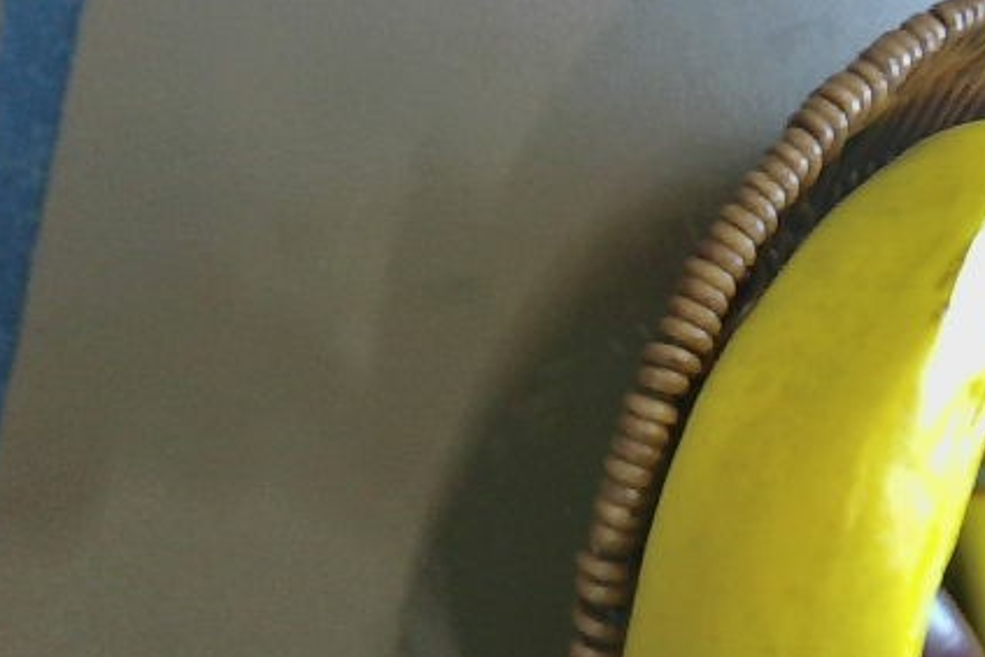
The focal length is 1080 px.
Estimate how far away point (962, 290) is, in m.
0.159
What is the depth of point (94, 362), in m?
0.153
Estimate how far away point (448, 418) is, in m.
0.189
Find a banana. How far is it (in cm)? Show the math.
Location: (827, 455)
Edge pixels: (693, 410), (965, 499)
Size in the image = sqrt((965 - 693)**2 + (499 - 410)**2) = 286 px
Real size ~ 4.0 cm
Depth = focal length * real size / size in the image = 1080 * 4.0 / 286 = 15.1 cm
